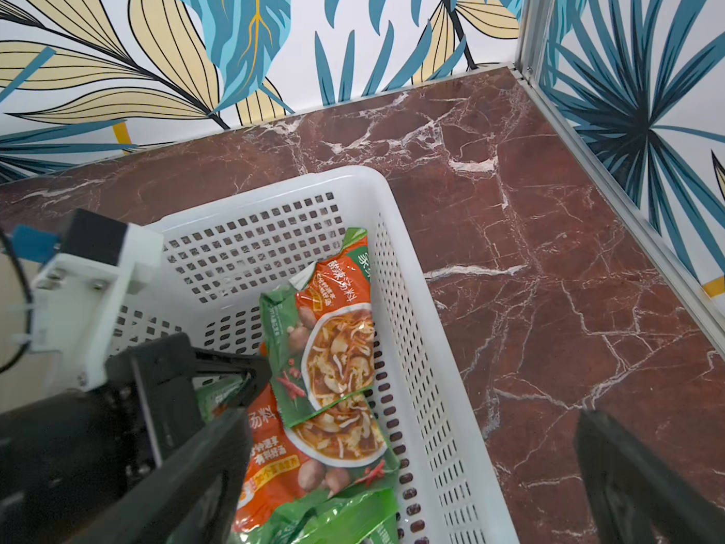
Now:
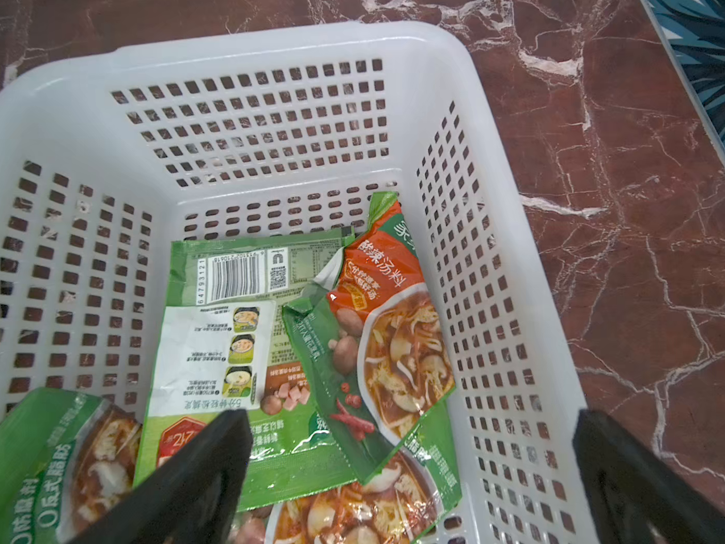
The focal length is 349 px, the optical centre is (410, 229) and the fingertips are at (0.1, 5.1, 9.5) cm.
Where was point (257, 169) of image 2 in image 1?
[256, 280]
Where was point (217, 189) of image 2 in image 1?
[229, 300]
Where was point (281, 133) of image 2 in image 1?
[271, 251]
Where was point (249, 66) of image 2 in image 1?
[244, 213]
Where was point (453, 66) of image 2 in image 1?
[376, 188]
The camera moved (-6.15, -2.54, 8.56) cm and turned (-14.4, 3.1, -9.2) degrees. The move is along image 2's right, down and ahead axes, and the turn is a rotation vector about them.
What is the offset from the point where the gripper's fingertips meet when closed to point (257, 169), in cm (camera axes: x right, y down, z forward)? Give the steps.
Same point in image 1: (256, 280)
Lens distortion: small
Without the rotation = (256, 280) rotated by (14.4, -3.1, 9.2) degrees = (233, 165)
Disparity in x = 233 - 257 = -24 px
Pixels from centre = 233 - 410 = -177 px
Depth = (focal length · move right - pixels from centre · move ahead) / disparity = (349 · (-6.15) - (-177) · 8.56) / (-24) = (-2146.35 - (-1515.12)) / (-24) = -631.23 / (-24) = 26.3 cm
Right of the camera ≈ -11.5 cm
Down from the camera ≈ -4.2 cm
From the fingertips = (right, down, depth) - fingertips = (-11.5, -4.2, 26.3) - (0.1, 5.1, 9.5) = (-11.6, -9.3, 16.8) cm
Would closing now pinch that exact spot? no
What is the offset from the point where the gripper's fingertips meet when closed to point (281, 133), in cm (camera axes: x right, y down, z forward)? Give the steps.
Same point in image 1: (271, 251)
Lens distortion: small
Without the rotation = (271, 251) rotated by (14.4, -3.1, 9.2) degrees = (250, 137)
Disparity in x = 250 - 281 = -31 px
Pixels from centre = 250 - 410 = -160 px
Depth = (focal length · move right - pixels from centre · move ahead) / disparity = (349 · (-6.15) - (-160) · 8.56) / (-31) = (-2146.35 - (-1369.6)) / (-31) = -776.75 / (-31) = 25.1 cm
Right of the camera ≈ -9.3 cm
Down from the camera ≈ -6.5 cm
From the fingertips = (right, down, depth) - fingertips = (-9.3, -6.5, 25.1) - (0.1, 5.1, 9.5) = (-9.4, -11.6, 15.6) cm
Would closing now pinch that exact spot? no
